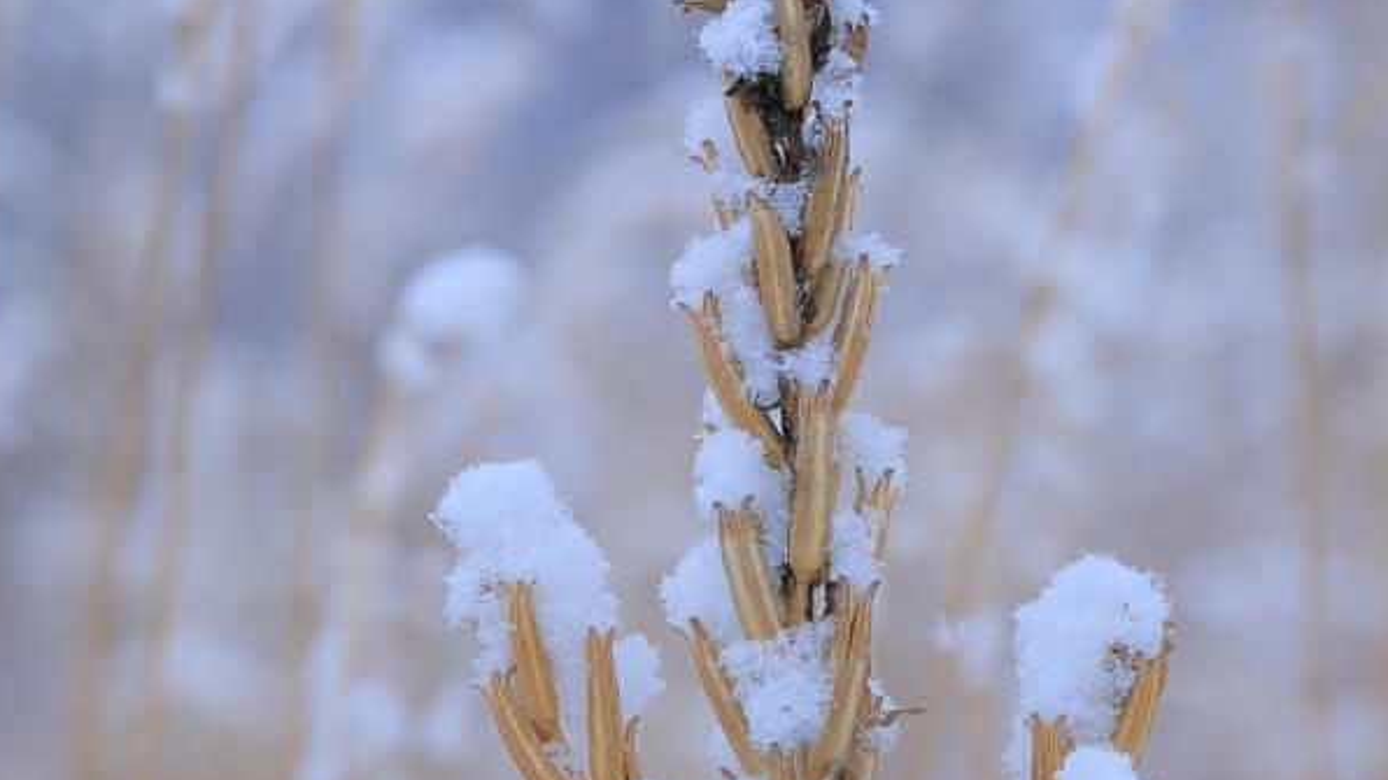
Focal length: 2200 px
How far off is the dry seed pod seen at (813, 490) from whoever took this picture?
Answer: 0.273 meters
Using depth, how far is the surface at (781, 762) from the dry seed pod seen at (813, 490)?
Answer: 0.034 meters
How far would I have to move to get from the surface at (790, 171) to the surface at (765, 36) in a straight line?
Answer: 0.017 meters
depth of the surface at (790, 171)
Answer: 0.278 meters
